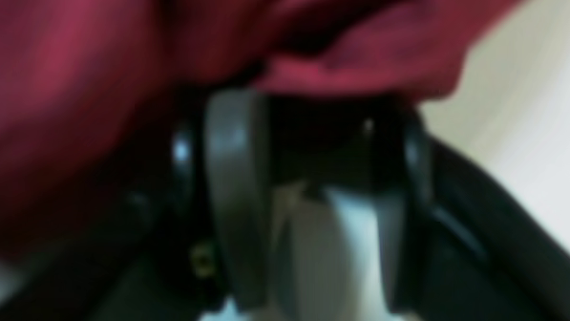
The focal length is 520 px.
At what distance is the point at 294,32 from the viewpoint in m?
0.104

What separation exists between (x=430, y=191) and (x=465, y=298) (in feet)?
0.056

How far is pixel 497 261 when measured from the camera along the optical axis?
6.5 cm

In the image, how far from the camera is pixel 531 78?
4.40 inches

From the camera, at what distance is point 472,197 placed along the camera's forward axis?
0.077 meters

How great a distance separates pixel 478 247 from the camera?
0.068 meters

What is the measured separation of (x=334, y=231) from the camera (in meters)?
0.113

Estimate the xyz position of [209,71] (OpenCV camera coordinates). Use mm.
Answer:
(-15, -18, 105)

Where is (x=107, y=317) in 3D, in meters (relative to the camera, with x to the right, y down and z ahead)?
(-0.022, 0.019, 0.066)

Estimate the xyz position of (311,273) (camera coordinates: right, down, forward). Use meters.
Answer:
(0.006, 0.025, 0.114)

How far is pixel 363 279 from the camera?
4.43 inches

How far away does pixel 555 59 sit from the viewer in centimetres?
11.1

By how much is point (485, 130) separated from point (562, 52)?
2.4 cm

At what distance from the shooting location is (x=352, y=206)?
0.366ft
